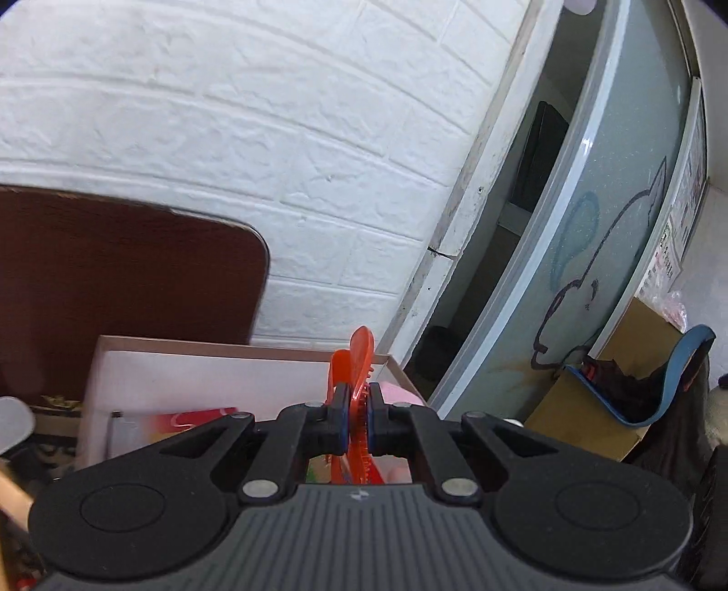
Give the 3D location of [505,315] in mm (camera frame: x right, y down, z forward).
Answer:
(238, 12, 515)

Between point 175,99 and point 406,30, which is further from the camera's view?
point 406,30

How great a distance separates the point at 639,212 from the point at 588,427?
0.602 m

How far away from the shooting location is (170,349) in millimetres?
253

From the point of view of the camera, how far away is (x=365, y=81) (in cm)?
26.7

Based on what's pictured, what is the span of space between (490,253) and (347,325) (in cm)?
175.5

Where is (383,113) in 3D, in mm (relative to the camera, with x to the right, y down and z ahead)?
(24, -192, 294)

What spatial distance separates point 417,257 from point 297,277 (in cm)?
15.4

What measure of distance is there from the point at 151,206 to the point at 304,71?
171 mm

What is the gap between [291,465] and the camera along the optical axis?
0.068 metres

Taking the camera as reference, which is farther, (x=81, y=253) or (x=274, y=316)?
(x=274, y=316)

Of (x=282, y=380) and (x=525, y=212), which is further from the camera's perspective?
(x=525, y=212)

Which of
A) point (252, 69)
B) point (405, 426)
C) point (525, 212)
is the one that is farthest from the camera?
point (525, 212)

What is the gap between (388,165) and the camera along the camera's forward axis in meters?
0.330

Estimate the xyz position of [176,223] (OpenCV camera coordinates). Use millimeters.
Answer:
(-136, -64, 221)

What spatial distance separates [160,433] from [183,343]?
93mm

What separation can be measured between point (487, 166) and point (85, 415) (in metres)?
0.460

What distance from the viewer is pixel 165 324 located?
255 millimetres

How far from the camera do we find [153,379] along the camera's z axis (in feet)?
0.853

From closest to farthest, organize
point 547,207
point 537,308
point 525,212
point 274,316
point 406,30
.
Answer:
point 406,30 < point 274,316 < point 547,207 < point 537,308 < point 525,212

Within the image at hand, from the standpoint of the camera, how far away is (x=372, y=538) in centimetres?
4.6

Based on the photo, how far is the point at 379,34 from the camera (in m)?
0.242

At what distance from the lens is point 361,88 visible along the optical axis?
0.269 meters
